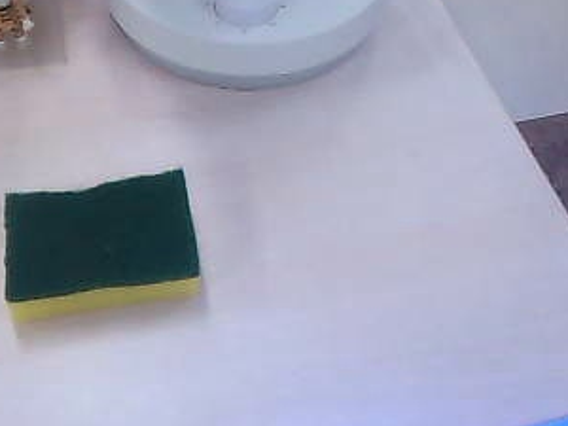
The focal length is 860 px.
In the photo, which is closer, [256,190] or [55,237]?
[55,237]

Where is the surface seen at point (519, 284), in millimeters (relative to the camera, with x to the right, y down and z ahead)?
(137, 42, 505)

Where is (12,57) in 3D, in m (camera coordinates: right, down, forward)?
(-0.186, -0.106, 0.582)

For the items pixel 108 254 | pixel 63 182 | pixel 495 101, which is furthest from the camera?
pixel 495 101

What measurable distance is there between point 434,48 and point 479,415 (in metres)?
0.275

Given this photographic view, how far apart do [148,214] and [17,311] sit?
0.283 feet

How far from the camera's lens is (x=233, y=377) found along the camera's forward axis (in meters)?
0.459

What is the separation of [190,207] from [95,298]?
8.9cm

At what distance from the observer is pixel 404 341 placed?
1.571 ft

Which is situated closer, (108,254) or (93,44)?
(108,254)

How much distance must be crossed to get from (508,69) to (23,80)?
130.0 centimetres

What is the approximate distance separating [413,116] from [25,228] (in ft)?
0.866

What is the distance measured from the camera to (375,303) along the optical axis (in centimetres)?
49.1

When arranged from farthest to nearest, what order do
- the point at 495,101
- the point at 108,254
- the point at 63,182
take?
the point at 495,101
the point at 63,182
the point at 108,254

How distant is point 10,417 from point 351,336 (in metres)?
0.184

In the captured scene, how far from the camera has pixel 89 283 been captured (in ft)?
1.482

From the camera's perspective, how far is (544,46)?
1742 millimetres

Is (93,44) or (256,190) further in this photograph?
(93,44)

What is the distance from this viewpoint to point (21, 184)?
0.522 m

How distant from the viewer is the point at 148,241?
0.468 metres

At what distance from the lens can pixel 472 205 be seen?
536 millimetres

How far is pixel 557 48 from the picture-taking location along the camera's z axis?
174.0 cm

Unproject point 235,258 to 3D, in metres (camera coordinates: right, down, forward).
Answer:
(-0.028, 0.027, 0.502)
